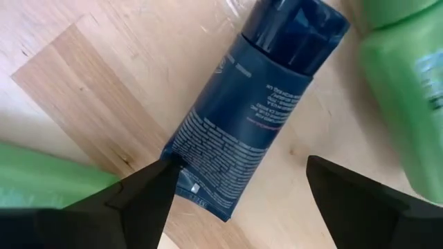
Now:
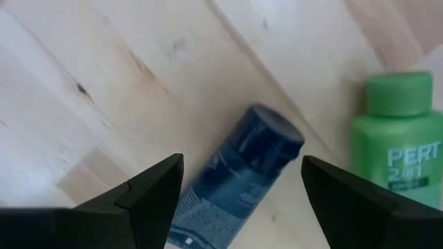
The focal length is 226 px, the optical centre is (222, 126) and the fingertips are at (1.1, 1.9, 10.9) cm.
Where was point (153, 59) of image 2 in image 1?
out of view
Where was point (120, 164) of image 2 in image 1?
[104, 51]
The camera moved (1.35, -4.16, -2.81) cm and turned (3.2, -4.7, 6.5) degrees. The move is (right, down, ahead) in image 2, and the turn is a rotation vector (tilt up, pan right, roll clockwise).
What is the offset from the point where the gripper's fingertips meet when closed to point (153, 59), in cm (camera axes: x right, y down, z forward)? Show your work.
Match in image 1: out of view, so can't triangulate
Estimated depth ≈ 10.9 cm
Right of the camera = (x − centre x) × depth / focal length = (153 − 222) × 10.9 / 226 = -3.3 cm
Down from the camera = (y − centre y) × depth / focal length = (59 − 126) × 10.9 / 226 = -3.2 cm
From the fingertips = (right, down, depth) − fingertips = (-3.3, -3.2, 10.9) − (1.1, 1.9, 10.9) = (-4.4, -5.1, 0.0) cm
Is that point where the fingertips would close? no
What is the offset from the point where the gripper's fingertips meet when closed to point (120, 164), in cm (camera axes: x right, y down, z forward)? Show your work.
Match in image 1: (104, 51)
Lens distortion: small
Without the rotation = (104, 51) rotated by (-3.2, 4.7, -6.5) degrees = (122, 79)
Disparity in y = 79 − 164 = -85 px
Pixels from centre = 79 − 126 = -47 px
Depth = (focal length × move down − pixels from centre × move ahead) / disparity = (226 × (-4.16) − (-47) × (-2.81)) / (-85) = (-940.16 − 132.07) / (-85) = -1072.23 / (-85) = 12.6 cm
Right of the camera = (x − centre x) × depth / focal length = (120 − 222) × 12.6 / 226 = -5.7 cm
Down from the camera = (y − centre y) × depth / focal length = (164 − 126) × 12.6 / 226 = 2.1 cm
From the fingertips = (right, down, depth) − fingertips = (-5.7, 2.1, 12.6) − (1.1, 1.9, 10.9) = (-6.8, 0.2, 1.7) cm
Is that point where the fingertips would close? no
